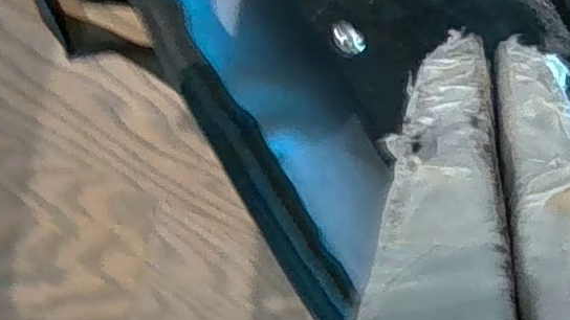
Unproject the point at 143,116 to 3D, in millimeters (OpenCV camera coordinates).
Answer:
(-79, -26, 413)

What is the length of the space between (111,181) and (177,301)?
8.9 cm

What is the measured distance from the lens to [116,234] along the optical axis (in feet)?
1.494

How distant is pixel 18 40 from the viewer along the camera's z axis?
16.38 inches

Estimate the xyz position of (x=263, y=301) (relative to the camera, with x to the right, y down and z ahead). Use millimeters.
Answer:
(-12, 88, 444)

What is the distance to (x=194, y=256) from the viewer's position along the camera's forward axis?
1.461ft

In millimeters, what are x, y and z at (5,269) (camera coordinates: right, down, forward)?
(-176, 69, 494)

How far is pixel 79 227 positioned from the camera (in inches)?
18.17

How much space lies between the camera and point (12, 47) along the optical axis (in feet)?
1.376

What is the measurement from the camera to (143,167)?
0.428m

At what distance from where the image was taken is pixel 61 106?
1.399ft

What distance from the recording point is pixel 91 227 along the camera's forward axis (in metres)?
0.459

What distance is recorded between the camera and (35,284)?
1.619ft
